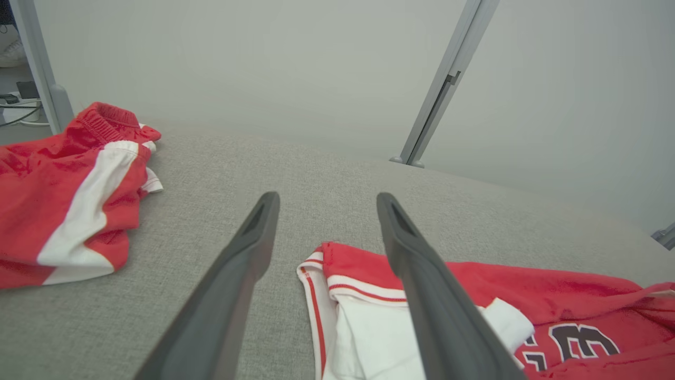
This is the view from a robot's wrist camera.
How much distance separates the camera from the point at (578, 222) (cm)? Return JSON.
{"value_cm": 42.5}

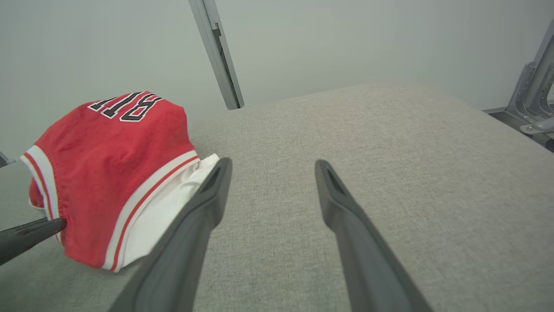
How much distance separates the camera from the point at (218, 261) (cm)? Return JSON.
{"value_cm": 17.6}

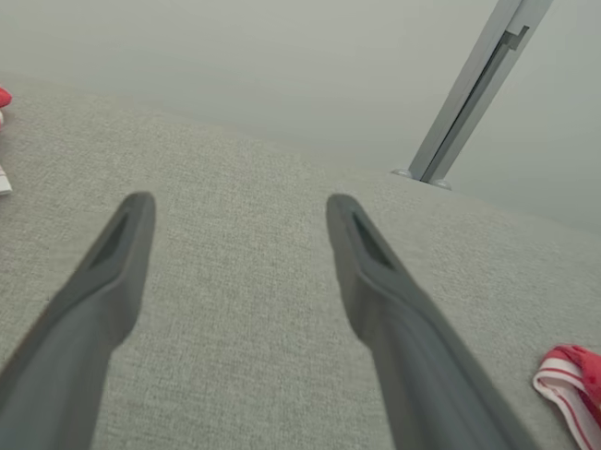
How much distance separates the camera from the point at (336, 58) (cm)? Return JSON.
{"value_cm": 65.7}

